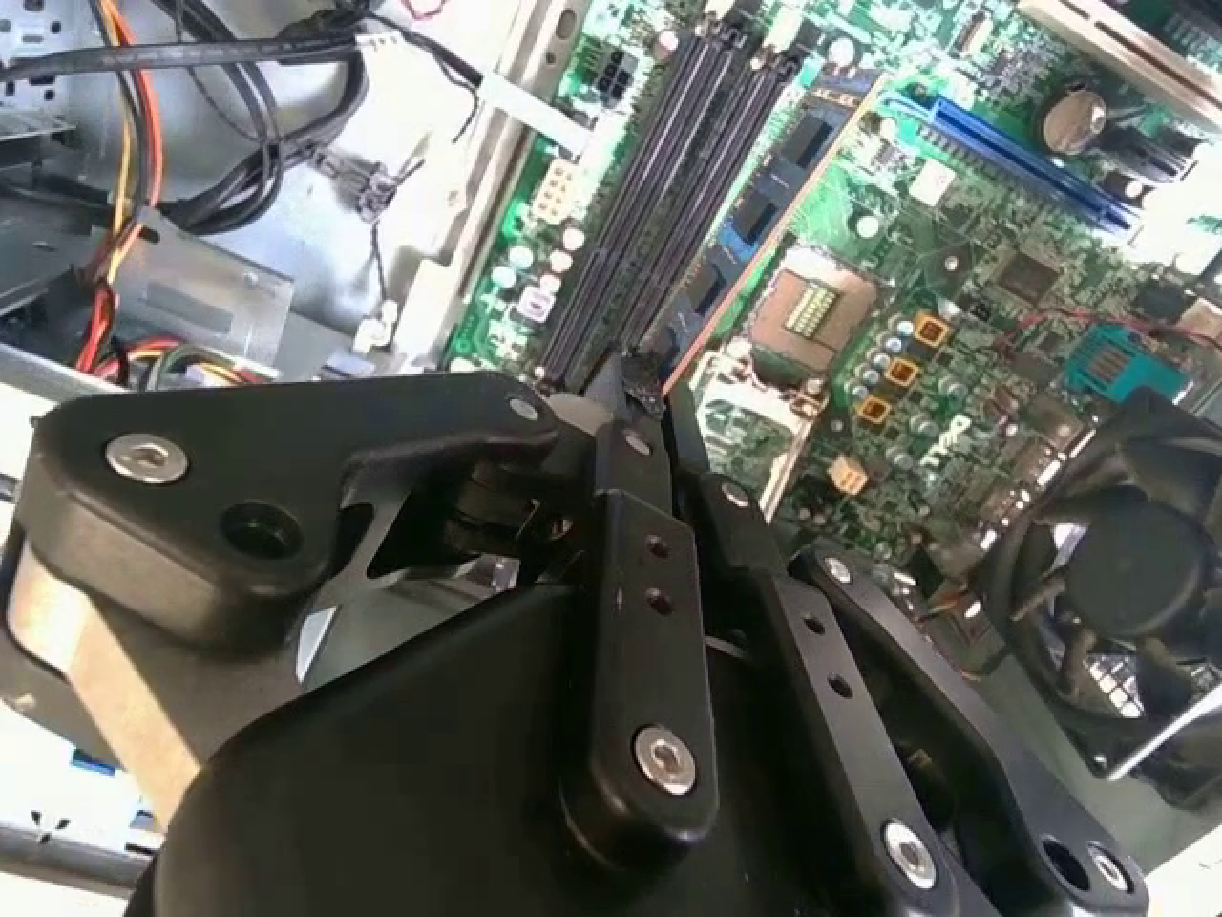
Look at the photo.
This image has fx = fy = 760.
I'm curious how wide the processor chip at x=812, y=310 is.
Close to 3.7 cm.

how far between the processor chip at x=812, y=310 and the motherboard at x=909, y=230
4.4 cm

